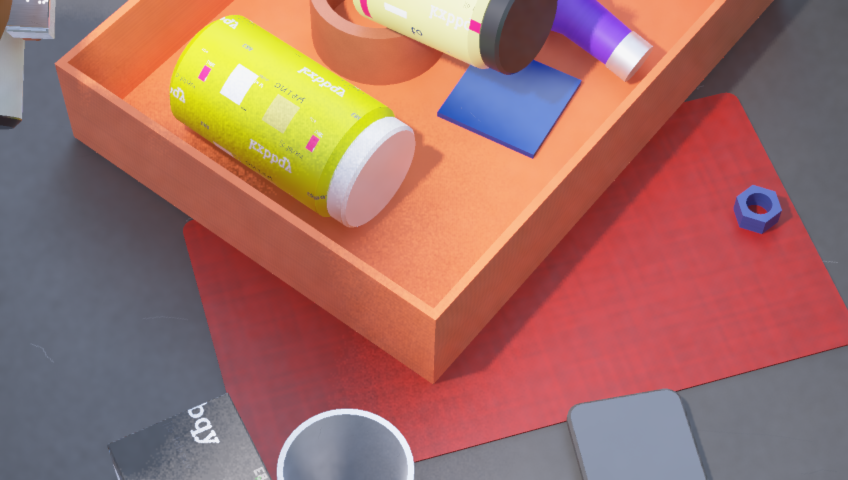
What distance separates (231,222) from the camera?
1038 millimetres

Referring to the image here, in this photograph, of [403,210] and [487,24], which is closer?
[487,24]

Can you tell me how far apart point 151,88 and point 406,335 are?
0.899 feet

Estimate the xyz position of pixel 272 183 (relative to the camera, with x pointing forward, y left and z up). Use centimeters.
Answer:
(108.6, 9.8, 3.7)

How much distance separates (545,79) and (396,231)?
0.156m

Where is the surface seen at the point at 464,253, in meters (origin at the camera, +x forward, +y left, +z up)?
(1.058, -0.026, -0.009)

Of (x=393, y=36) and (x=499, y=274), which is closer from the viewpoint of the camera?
(x=499, y=274)

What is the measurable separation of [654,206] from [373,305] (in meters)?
0.212

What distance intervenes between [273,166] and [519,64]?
16.6 cm

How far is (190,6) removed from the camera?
1130 mm

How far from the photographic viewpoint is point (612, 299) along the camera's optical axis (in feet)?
3.425

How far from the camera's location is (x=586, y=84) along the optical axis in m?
1.135

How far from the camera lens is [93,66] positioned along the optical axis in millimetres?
1073

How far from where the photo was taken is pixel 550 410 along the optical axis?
1.000m

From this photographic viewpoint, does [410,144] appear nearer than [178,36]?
Yes

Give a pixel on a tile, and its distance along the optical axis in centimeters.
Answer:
(511, 104), 111.8 centimeters

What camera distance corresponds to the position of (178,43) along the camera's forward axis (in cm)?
114.3

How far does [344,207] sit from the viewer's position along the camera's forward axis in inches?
40.13

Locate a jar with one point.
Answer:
(291, 120)
